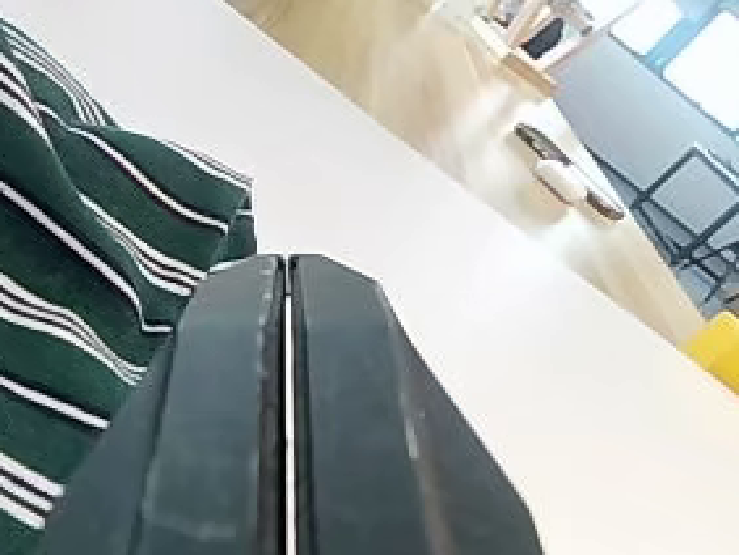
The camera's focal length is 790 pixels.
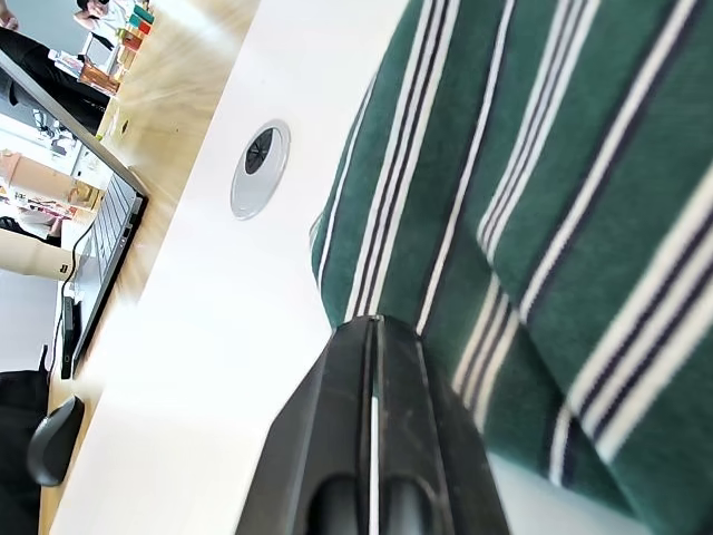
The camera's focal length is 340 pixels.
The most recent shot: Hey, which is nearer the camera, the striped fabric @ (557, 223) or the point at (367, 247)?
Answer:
The striped fabric @ (557, 223)
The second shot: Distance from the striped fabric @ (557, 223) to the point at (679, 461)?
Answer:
0.058 meters
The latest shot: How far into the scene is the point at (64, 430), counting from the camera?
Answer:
0.385 meters
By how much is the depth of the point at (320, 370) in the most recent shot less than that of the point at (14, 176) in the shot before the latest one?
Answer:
0.114 meters
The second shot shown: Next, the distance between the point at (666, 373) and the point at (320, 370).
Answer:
0.068 meters
